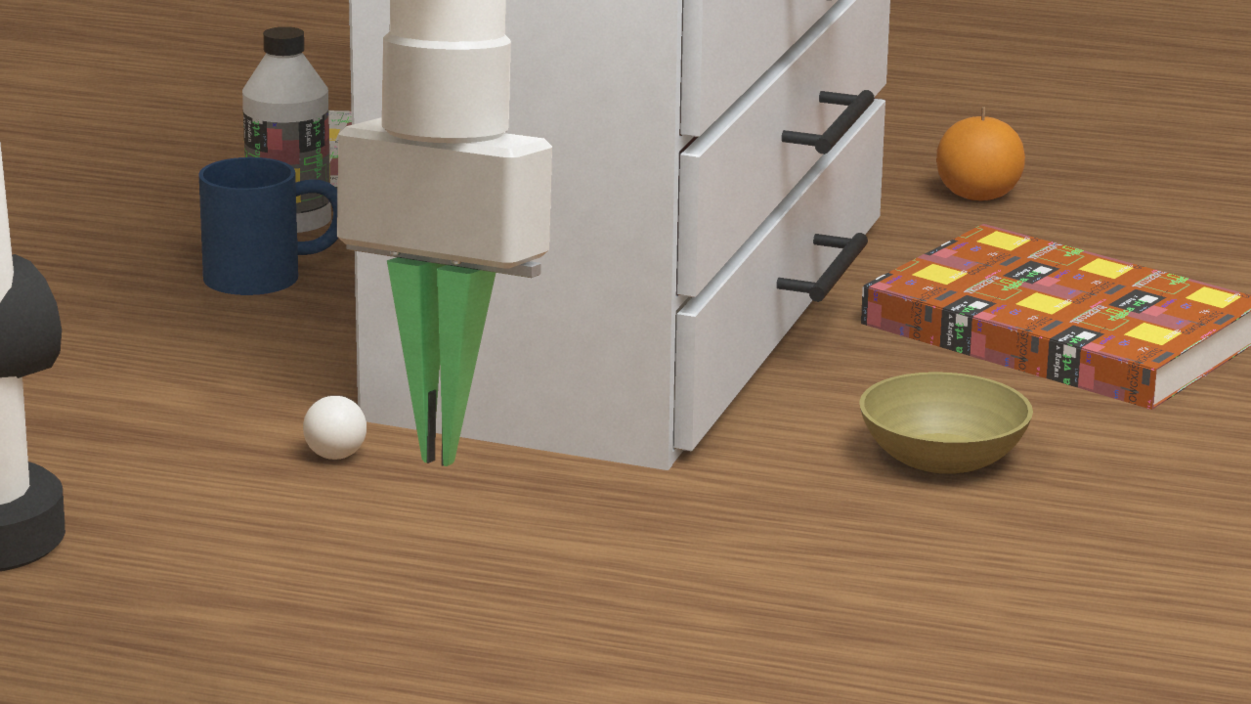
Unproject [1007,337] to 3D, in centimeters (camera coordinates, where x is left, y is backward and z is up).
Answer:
(-25.7, -213.9, 1.0)

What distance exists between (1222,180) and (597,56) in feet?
2.523

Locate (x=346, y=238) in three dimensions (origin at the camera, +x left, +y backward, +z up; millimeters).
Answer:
(133, -1517, 54)

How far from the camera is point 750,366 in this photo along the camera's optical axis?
2.093m

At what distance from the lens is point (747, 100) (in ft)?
6.601

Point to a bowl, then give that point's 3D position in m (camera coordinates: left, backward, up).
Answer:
[945, 419], at (-0.206, -2.040, -0.044)

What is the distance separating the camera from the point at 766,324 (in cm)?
211.7

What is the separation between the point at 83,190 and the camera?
2.439m

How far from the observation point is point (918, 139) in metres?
2.574

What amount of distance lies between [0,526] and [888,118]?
102.0 cm

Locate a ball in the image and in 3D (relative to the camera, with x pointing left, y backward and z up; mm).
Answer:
(334, 427), at (181, -1973, -47)

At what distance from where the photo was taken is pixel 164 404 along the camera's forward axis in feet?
6.794

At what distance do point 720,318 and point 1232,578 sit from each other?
0.365 meters

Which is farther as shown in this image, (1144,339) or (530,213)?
(1144,339)

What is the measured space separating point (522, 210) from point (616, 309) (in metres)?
0.482

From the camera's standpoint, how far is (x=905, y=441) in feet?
6.421

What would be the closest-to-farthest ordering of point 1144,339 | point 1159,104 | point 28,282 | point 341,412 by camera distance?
point 28,282
point 341,412
point 1144,339
point 1159,104

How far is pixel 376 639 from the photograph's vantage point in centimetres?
177.8

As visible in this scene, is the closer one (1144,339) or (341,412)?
(341,412)
